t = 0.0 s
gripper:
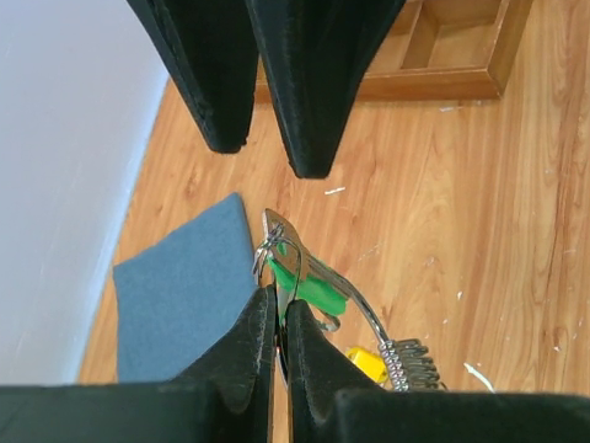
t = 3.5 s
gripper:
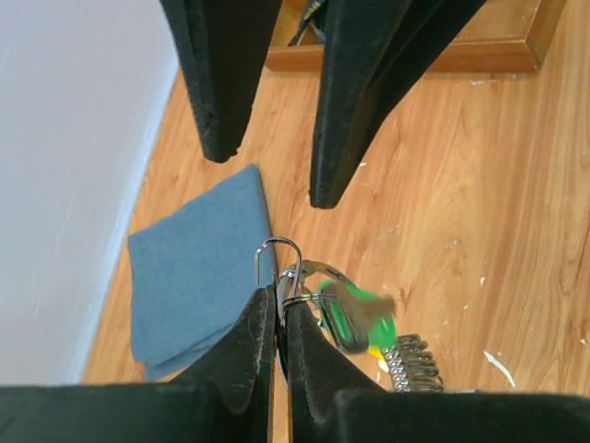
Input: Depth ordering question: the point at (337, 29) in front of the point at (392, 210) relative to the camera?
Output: yep
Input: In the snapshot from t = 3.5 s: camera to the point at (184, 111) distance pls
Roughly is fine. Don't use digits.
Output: seventy-seven centimetres
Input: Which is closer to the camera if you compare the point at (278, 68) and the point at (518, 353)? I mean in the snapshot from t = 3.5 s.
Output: the point at (518, 353)
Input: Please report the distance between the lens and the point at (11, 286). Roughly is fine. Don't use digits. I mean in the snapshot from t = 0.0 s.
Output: sixty-eight centimetres
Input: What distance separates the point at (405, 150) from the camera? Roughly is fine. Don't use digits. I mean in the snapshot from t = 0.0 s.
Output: fifty-one centimetres
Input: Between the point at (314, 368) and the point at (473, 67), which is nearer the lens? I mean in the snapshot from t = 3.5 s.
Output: the point at (314, 368)
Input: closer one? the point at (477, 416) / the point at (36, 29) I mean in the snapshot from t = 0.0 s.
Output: the point at (477, 416)
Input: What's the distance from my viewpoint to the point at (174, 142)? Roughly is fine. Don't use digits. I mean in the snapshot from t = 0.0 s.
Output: seventy-eight centimetres
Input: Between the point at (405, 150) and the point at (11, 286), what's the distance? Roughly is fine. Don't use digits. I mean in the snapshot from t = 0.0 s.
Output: fifty-eight centimetres
